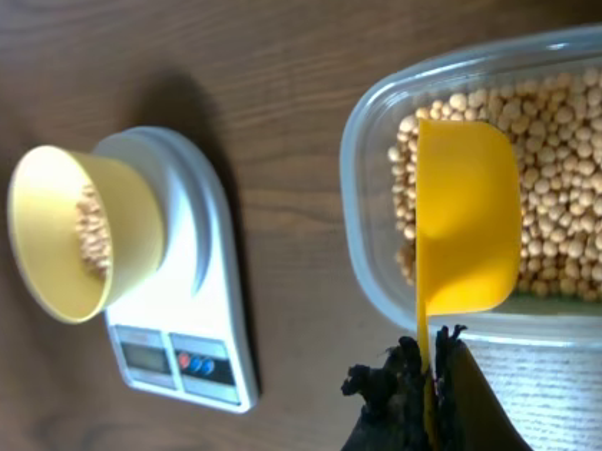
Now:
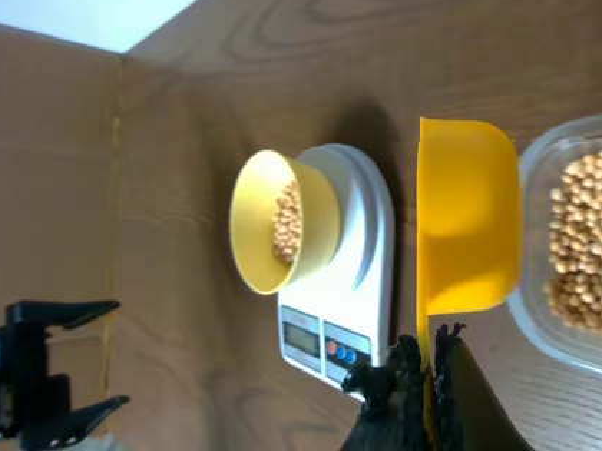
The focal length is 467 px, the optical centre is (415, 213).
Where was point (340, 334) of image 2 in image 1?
[189, 344]
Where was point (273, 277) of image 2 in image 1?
[89, 297]
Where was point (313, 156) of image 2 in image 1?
[113, 146]
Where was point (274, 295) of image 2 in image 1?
[99, 317]
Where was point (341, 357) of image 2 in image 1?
[197, 368]
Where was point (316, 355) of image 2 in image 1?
[167, 373]
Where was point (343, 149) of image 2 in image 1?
[152, 133]
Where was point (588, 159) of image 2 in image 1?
[420, 112]
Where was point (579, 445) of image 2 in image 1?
hidden
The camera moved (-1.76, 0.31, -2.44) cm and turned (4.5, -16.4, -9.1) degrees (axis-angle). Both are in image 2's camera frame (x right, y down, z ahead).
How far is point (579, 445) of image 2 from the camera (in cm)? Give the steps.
Same point in image 1: hidden, so can't triangulate
Depth by eye ≈ 28.4 cm
